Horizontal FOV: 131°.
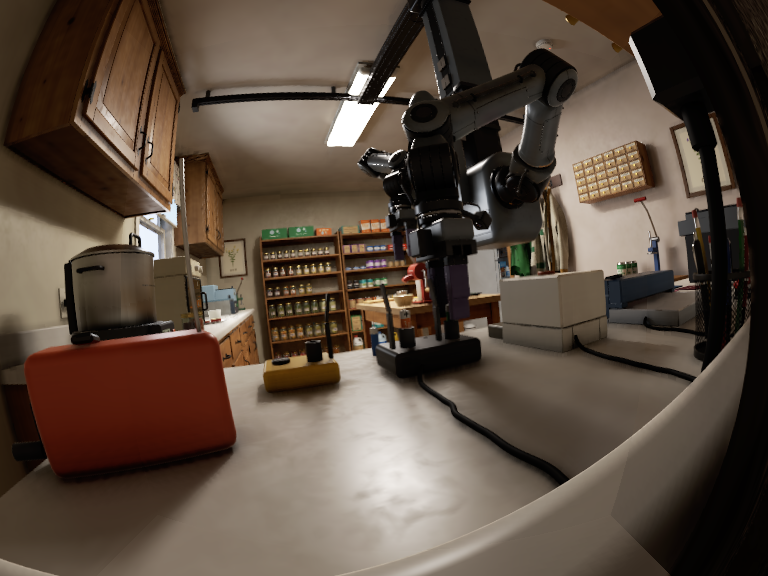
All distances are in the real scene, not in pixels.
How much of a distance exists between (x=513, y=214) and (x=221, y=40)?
5.667 ft

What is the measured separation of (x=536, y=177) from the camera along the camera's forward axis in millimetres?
731

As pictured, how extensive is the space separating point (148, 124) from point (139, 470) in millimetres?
1570

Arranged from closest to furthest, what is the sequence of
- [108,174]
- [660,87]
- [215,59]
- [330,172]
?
[660,87], [108,174], [215,59], [330,172]

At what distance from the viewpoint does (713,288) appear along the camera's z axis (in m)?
0.07

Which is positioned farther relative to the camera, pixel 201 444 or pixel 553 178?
pixel 553 178

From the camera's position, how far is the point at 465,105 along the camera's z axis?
0.46 m

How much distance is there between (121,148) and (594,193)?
2753 mm

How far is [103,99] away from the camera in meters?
0.69

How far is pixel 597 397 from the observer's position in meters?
0.25

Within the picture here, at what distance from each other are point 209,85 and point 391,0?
1.26 meters

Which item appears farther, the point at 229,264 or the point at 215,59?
the point at 229,264

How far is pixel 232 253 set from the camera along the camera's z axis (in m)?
4.17

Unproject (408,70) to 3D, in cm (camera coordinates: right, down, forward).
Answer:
(16.3, -144.9, 190.8)

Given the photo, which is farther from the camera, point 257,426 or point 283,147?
point 283,147

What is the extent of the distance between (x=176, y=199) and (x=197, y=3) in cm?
176.9

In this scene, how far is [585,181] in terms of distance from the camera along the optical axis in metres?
2.10

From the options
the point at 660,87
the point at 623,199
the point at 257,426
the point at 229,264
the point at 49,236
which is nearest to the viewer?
the point at 660,87

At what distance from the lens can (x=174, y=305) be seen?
1.29 meters

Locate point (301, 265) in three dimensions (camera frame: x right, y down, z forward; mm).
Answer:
(-1128, -308, 4488)

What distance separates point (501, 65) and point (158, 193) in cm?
224.9

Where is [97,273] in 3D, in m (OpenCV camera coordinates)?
(-0.795, -0.040, 0.692)

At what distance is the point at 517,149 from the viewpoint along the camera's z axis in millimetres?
747
